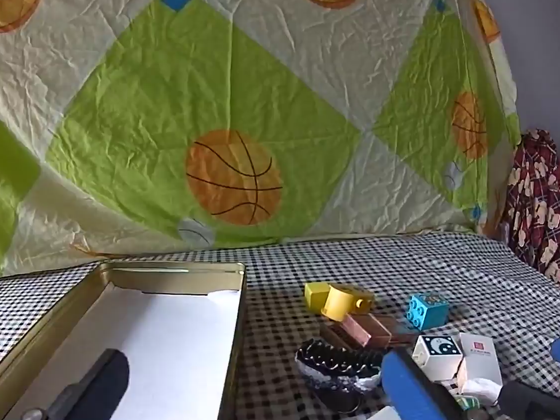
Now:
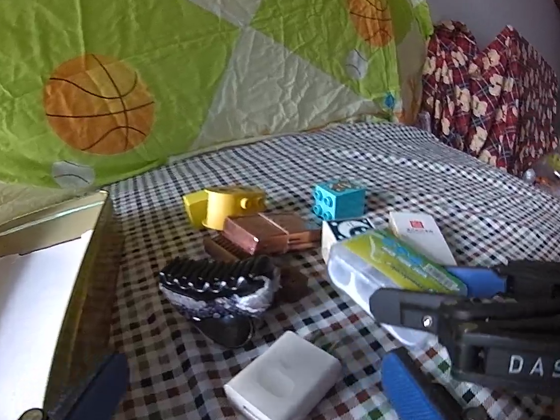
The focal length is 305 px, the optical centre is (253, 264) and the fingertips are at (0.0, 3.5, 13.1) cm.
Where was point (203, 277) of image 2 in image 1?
[334, 359]
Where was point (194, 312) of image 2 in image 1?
[317, 382]
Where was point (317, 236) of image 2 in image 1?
[409, 339]
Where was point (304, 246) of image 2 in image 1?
[399, 345]
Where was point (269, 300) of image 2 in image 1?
[377, 383]
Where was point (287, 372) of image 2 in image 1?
out of view
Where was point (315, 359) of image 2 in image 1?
out of view
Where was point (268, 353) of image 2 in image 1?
[373, 418]
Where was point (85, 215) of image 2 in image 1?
[219, 279]
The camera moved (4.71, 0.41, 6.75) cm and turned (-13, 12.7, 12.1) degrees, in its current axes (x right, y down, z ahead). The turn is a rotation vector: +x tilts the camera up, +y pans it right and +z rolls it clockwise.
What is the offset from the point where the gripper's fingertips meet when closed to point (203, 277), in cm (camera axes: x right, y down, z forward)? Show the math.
Match in image 1: (334, 359)
Lens distortion: too large to triangulate
Estimated depth ≈ 16.8 cm
Right of the camera = (x - centre x) * depth / focal length = (203 - 253) * 16.8 / 305 = -2.8 cm
Down from the camera = (y - centre y) * depth / focal length = (277 - 264) * 16.8 / 305 = 0.7 cm
Offset = (right, down, depth) - fingertips = (-2.8, 0.7, 16.8) - (0.0, 3.5, 13.1) = (-2.8, -2.8, 3.7) cm
Between the fingers? no
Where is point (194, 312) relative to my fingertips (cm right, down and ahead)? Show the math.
Match in image 1: (317, 382)
Lens distortion: too large to triangulate
Estimated depth ≈ 18.0 cm
Right of the camera = (x - centre x) * depth / focal length = (194 - 253) * 18.0 / 305 = -3.5 cm
Down from the camera = (y - centre y) * depth / focal length = (312 - 264) * 18.0 / 305 = 2.8 cm
Offset = (right, down, depth) - fingertips = (-3.5, 2.8, 18.0) - (0.0, 3.5, 13.1) = (-3.5, -0.7, 4.9) cm
Between the fingers? no
